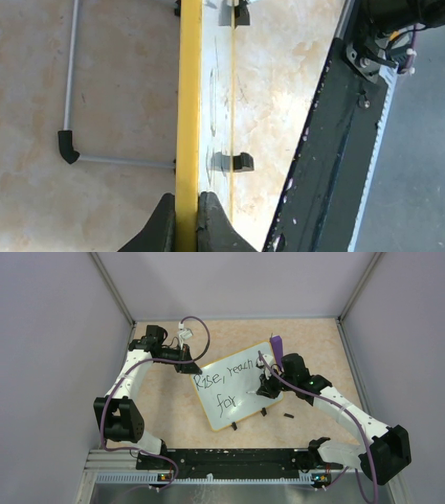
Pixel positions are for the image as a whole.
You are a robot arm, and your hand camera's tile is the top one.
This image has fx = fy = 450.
**Question:** Would the spot at pixel (316, 212) be more than 20 cm from the camera in this shot?
A: No
B: Yes
**Answer:** B

**Question:** In terms of distance from the camera, does the spot at pixel (194, 4) exceed the spot at pixel (115, 62)?
A: No
B: Yes
**Answer:** A

**Question:** Find the distance between the spot at pixel (125, 62) and the camera.
A: 37.9 cm
B: 20.0 cm
C: 71.7 cm
D: 135.6 cm
**Answer:** A

**Question:** the spot at pixel (95, 36) further from lens than the spot at pixel (333, 55)
A: No
B: Yes
**Answer:** A

**Question:** Please determine how far apart the spot at pixel (194, 4) and the spot at pixel (333, 55) are.
A: 47.1 cm
B: 69.5 cm
C: 102.5 cm
**Answer:** A

**Question:** Work out how far the spot at pixel (376, 44) is from the camera's viewpoint.
A: 61.2 cm
B: 41.9 cm
**Answer:** A

**Question:** Distance of the spot at pixel (376, 44) relative to the spot at pixel (125, 62)?
A: 71.3 cm
B: 137.4 cm
C: 37.0 cm
**Answer:** C

